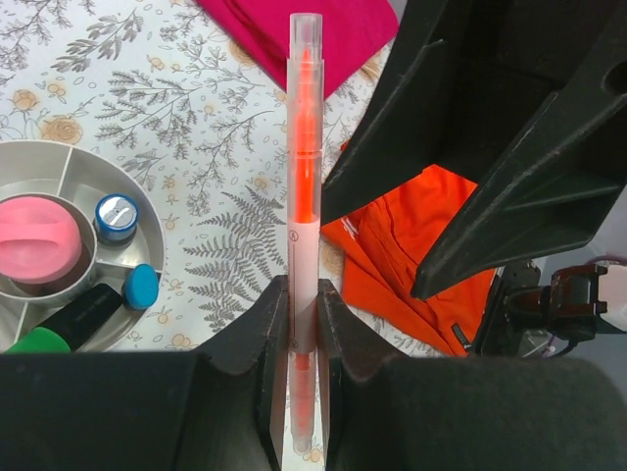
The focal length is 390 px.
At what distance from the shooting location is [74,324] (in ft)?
0.812

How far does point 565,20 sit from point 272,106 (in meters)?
0.359

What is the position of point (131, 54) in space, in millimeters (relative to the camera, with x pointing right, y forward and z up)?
(-176, 386, 187)

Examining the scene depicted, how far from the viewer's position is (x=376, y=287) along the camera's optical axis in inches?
17.67

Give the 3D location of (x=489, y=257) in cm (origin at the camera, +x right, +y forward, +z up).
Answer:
(6.4, 13.3, -0.6)

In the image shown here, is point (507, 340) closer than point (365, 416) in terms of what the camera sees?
No

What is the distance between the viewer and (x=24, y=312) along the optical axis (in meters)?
0.226

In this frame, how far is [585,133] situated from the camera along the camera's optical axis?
0.354 ft

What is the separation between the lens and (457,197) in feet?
1.684

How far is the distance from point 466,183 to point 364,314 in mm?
235

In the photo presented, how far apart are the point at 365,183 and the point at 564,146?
69 mm

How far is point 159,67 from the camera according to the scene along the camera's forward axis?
396 mm

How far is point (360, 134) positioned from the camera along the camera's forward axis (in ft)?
0.477

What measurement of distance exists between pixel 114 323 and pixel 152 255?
0.236 ft

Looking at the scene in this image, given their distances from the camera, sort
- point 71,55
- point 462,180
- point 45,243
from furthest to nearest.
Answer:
point 462,180, point 71,55, point 45,243

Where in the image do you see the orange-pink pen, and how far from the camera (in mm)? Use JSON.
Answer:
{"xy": [305, 147], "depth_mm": 104}

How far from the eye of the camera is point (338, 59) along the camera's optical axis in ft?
1.610

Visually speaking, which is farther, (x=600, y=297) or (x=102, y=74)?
(x=600, y=297)
